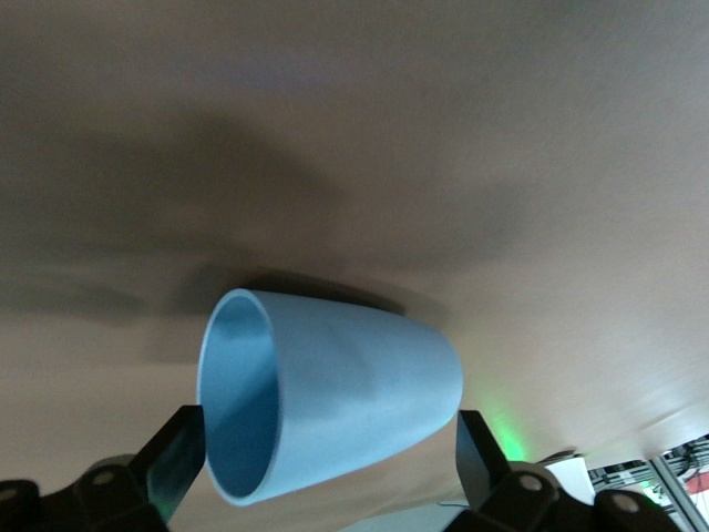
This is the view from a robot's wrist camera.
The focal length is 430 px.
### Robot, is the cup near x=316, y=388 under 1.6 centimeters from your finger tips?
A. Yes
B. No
B

